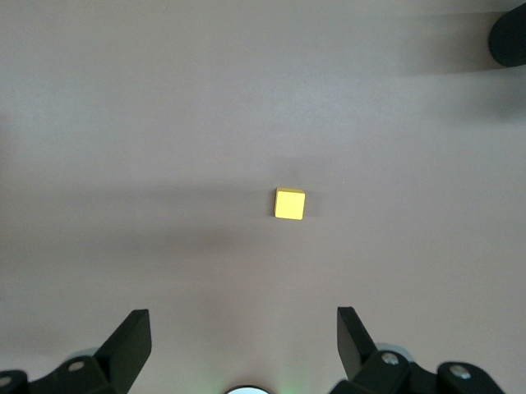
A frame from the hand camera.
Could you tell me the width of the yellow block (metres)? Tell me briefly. The real-world width of the yellow block is close to 0.051 metres.
